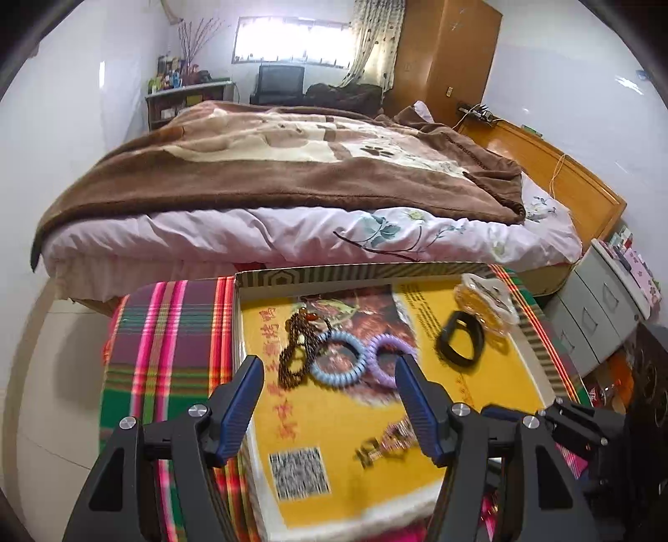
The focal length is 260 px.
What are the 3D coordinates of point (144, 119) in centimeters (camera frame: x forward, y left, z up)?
(131.9, 153.3, 141.7)

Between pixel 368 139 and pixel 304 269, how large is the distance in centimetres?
104.7

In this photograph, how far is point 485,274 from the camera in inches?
12.43

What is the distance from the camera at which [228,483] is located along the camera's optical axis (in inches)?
5.36

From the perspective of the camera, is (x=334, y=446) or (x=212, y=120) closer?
(x=334, y=446)

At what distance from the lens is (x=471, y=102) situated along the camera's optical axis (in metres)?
1.428

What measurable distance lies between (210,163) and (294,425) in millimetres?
643

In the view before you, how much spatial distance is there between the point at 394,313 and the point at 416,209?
1.236ft

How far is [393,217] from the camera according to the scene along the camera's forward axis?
1.713 ft

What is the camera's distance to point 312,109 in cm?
132.1

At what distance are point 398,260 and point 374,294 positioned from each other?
0.781 ft

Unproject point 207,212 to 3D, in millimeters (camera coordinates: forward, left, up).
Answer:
(417, 227, 147)

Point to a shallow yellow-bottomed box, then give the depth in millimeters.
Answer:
[267,277], 242 millimeters

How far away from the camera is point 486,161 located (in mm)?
1055

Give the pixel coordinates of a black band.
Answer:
(459, 338)

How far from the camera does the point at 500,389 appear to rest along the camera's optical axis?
217 mm

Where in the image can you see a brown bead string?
(299, 346)

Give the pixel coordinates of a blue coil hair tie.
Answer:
[337,359]

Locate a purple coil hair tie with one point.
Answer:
[386,357]

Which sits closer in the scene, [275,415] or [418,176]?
[275,415]

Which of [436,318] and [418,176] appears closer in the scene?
[436,318]

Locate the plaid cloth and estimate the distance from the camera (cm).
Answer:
(167, 334), 20.9 cm

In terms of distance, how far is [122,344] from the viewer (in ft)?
0.617
